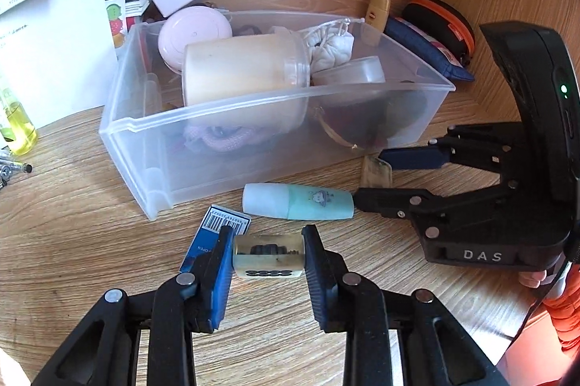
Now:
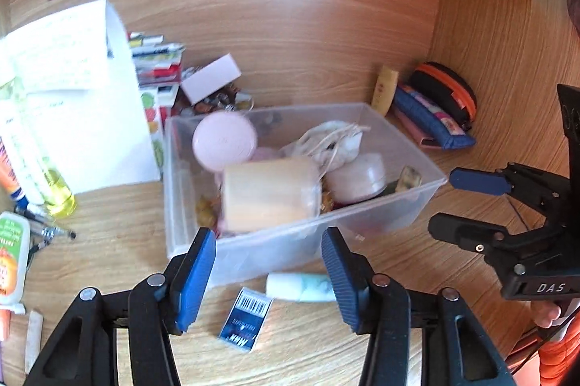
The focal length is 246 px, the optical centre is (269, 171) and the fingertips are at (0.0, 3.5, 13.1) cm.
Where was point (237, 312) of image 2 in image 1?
[204, 236]
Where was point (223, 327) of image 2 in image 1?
[185, 257]
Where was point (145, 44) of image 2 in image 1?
out of view
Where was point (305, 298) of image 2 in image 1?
[294, 215]
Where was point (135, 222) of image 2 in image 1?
[93, 144]
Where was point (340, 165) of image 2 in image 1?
[330, 64]
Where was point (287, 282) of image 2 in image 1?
[268, 194]
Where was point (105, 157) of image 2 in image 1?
[67, 79]
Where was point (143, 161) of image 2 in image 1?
[107, 78]
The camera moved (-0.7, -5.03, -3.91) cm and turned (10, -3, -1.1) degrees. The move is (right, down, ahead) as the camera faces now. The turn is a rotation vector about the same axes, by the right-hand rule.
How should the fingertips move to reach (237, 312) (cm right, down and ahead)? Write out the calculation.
Same point in image 1: (204, 236)
Lens distortion: too large to triangulate
Depth by eye ≈ 16.8 cm
Right of the camera ≈ -2.5 cm
Down from the camera ≈ 11.1 cm
From the fingertips = (right, down, depth) - fingertips = (-2.5, 11.1, 16.8) - (0.0, 3.5, 13.1) = (-2.5, 7.6, 3.7) cm
Between the fingers? no
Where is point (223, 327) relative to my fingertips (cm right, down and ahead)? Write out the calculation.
Same point in image 1: (185, 257)
Lens distortion: large, but it mostly cancels out here
With the camera's turn undone = (185, 257) rotated by (-10, 3, 1.1) degrees = (191, 305)
Disparity in x = 191 - 223 = -32 px
Pixels from centre = 191 - 269 = -78 px
Depth = (focal length × move right - pixels from centre × move ahead) / disparity = (246 × (-0.7) - (-78) × (-3.91)) / (-32) = (-172.2 - 304.98) / (-32) = -477.18 / (-32) = 14.9 cm
Right of the camera ≈ -3.3 cm
Down from the camera ≈ 11.2 cm
From the fingertips = (right, down, depth) - fingertips = (-3.3, 11.2, 14.9) - (0.0, 3.5, 13.1) = (-3.3, 7.7, 1.8) cm
Between the fingers? no
